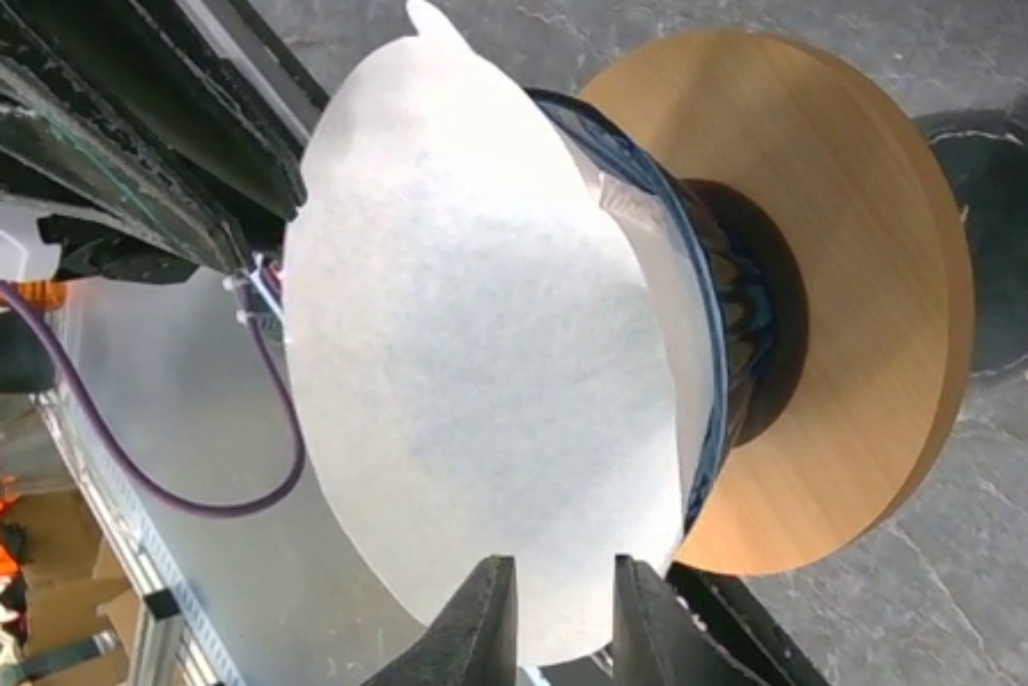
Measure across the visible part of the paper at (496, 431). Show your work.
True span ≈ 10.9 cm
Edges: (395, 42), (557, 661)
Span in the image = √((557 - 395)² + (661 - 42)²) = 640 px
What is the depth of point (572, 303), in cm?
20.0
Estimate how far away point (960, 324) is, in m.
0.183
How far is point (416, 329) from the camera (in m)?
0.207
